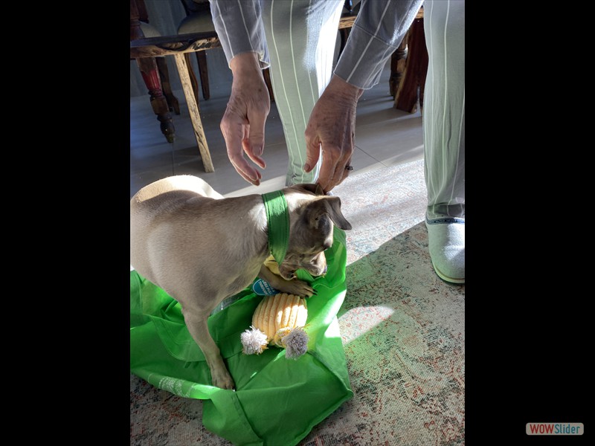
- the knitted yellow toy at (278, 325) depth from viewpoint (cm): 106.4
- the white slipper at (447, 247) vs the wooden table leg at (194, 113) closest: white slipper
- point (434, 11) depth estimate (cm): 112.3
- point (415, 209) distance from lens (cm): 145.8
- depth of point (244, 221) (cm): 96.4
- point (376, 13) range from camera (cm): 99.2
